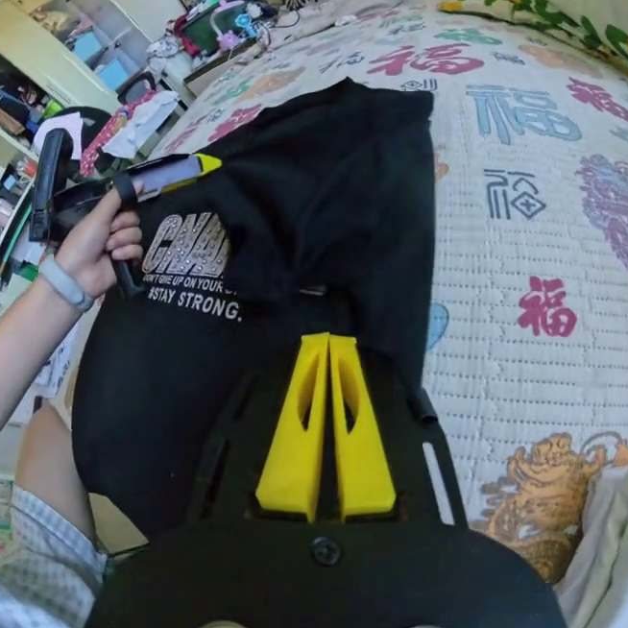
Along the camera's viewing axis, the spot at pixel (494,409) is 132 mm out.
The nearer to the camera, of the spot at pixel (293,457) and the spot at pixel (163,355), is the spot at pixel (293,457).
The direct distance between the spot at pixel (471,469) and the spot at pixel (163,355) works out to 297 mm.
